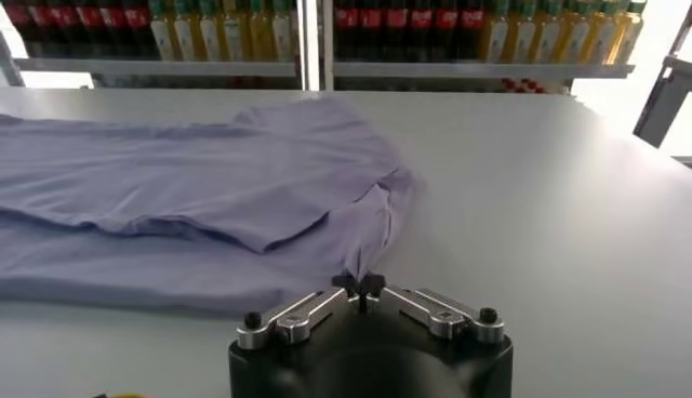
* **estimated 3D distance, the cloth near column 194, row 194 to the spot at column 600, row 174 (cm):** 42.3
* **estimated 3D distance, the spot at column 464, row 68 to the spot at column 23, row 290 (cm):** 107.3
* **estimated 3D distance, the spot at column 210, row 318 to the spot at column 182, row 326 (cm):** 1.7
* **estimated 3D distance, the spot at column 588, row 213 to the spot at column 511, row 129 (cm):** 19.0
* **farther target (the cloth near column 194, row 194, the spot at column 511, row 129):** spot at column 511, row 129
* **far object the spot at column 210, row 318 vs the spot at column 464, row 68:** spot at column 464, row 68
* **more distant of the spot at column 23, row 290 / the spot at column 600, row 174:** spot at column 600, row 174
